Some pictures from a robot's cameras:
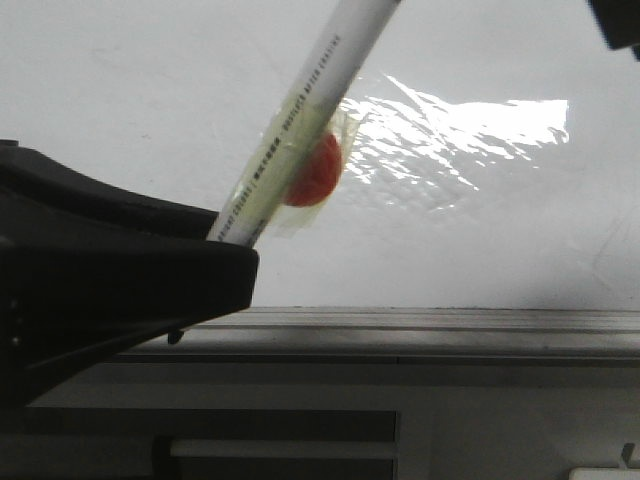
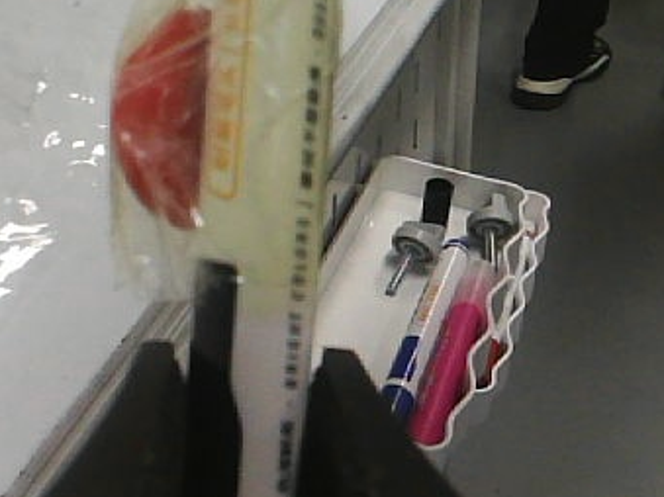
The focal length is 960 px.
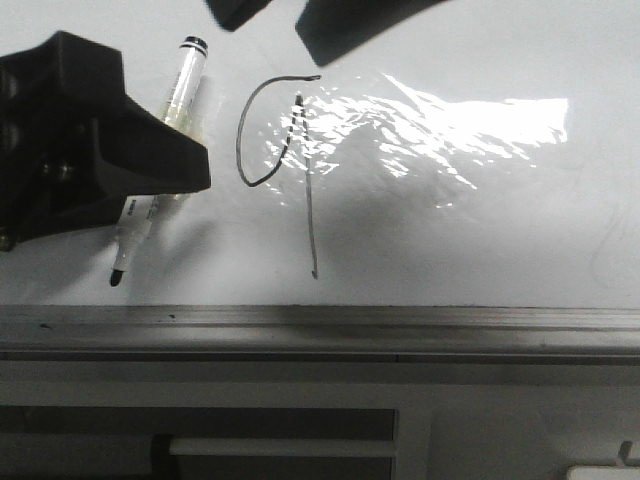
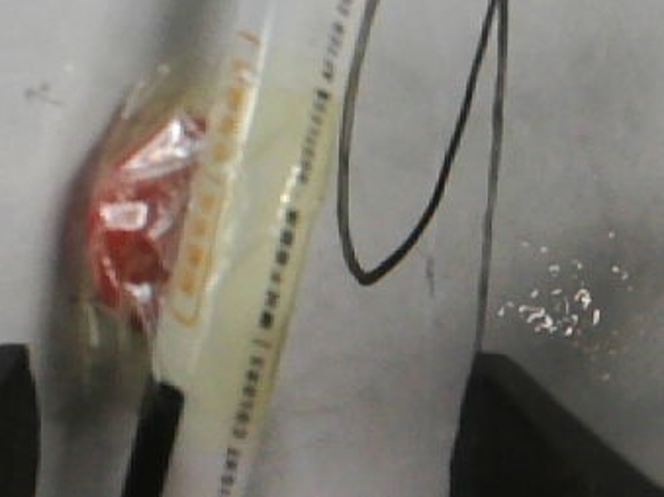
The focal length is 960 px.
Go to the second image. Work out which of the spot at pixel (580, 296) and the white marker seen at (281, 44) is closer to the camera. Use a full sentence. In the depth comparison of the spot at pixel (580, 296) and the white marker seen at (281, 44), the closer one is the white marker seen at (281, 44).
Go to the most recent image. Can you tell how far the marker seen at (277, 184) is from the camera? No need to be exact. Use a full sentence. The camera is separated from the marker seen at (277, 184) by 11 centimeters.
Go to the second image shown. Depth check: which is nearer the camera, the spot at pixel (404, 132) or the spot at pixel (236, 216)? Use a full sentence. In the depth comparison of the spot at pixel (404, 132) and the spot at pixel (236, 216), the closer one is the spot at pixel (236, 216).
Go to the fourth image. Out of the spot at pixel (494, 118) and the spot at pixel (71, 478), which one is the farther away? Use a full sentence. Between the spot at pixel (494, 118) and the spot at pixel (71, 478), the greater distance from the camera belongs to the spot at pixel (494, 118).
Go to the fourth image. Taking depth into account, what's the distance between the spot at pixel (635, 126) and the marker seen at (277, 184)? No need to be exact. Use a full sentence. Measured in 3D, the distance from the spot at pixel (635, 126) to the marker seen at (277, 184) is 12 centimeters.
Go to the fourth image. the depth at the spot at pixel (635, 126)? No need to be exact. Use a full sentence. From the lens, the spot at pixel (635, 126) is about 21 centimeters away.
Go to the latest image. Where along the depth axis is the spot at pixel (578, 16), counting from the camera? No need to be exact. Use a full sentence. In camera coordinates, the spot at pixel (578, 16) has a depth of 19 centimeters.
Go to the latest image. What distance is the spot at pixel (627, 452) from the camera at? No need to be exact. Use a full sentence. By my estimate, the spot at pixel (627, 452) is 24 centimeters from the camera.
